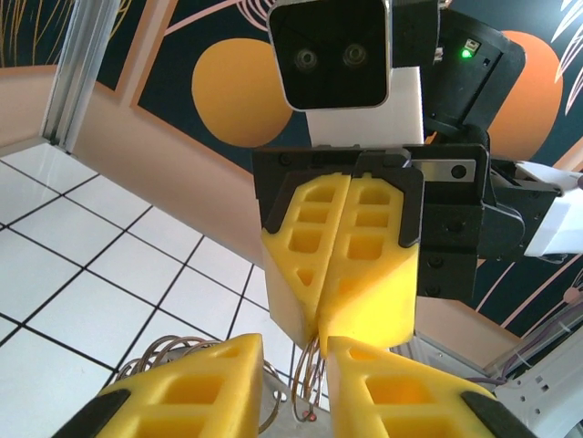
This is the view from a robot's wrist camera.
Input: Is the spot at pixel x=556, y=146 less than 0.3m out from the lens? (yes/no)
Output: No.
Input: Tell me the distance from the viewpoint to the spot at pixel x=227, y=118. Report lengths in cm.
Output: Looks like 62.4cm.
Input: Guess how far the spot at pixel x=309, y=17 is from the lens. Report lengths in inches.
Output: Estimated at 5.0in.
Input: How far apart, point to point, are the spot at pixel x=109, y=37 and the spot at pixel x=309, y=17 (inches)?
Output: Best guess: 23.2in.
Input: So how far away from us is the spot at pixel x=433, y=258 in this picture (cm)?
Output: I'd estimate 15.9cm.
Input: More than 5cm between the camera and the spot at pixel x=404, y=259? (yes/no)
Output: Yes.
